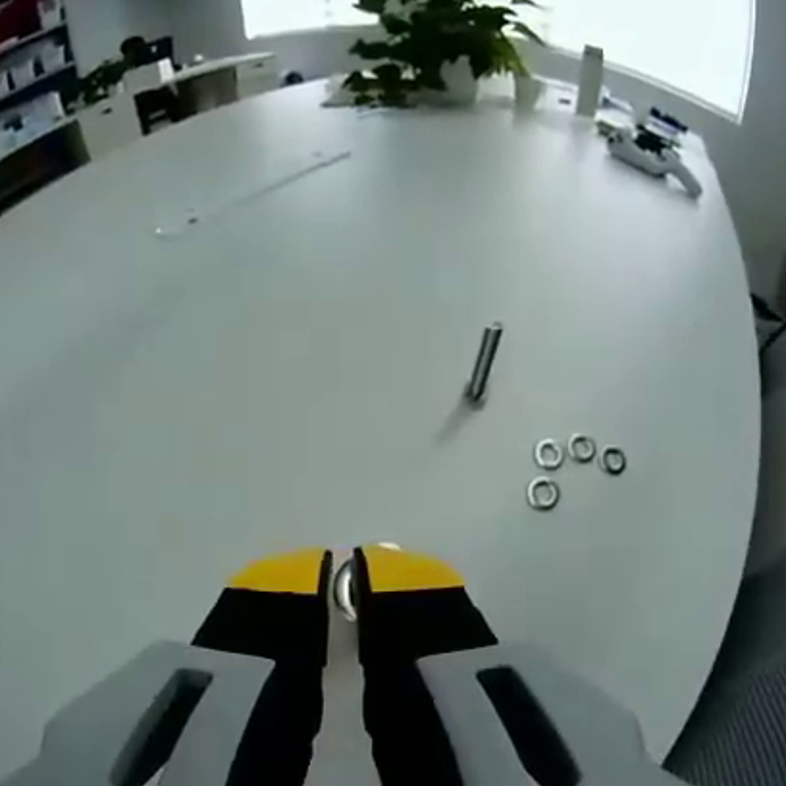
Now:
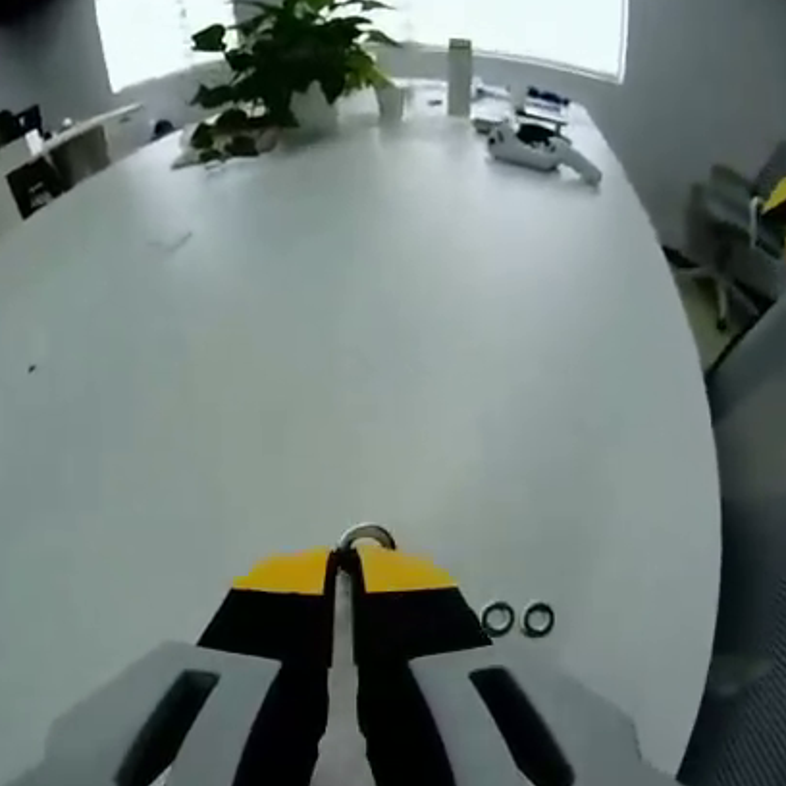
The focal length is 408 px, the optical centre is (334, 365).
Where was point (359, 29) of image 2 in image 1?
[506, 19]
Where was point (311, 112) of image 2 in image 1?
[457, 82]
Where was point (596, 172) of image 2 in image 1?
[698, 187]
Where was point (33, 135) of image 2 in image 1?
[165, 64]
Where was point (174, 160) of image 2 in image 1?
[323, 100]
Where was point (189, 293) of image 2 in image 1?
[349, 192]
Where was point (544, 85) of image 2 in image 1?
[666, 109]
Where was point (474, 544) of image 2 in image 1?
[569, 394]
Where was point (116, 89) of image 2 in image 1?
[250, 36]
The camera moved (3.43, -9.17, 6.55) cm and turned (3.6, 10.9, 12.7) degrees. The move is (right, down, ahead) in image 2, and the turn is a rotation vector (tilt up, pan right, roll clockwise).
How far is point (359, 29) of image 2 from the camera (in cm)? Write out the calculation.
Same point in image 1: (506, 19)
Lens distortion: too large to triangulate
Depth by eye ≈ 62.2 cm
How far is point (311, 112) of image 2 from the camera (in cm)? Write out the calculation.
Same point in image 1: (457, 82)
Lens distortion: too large to triangulate
Depth by eye ≈ 66.3 cm
